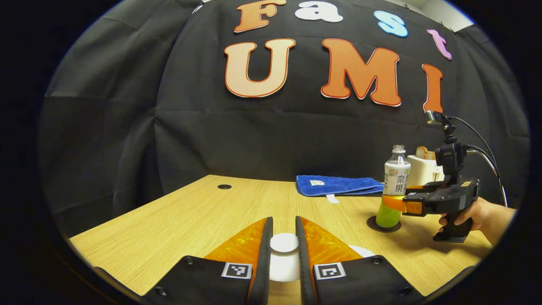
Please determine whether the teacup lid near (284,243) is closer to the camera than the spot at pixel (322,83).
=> Yes
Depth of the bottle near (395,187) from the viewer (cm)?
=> 27.2
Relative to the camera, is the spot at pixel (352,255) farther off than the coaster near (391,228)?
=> No
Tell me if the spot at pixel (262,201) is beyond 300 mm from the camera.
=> Yes
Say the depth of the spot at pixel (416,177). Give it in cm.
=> 43.1
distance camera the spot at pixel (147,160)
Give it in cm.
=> 57.5
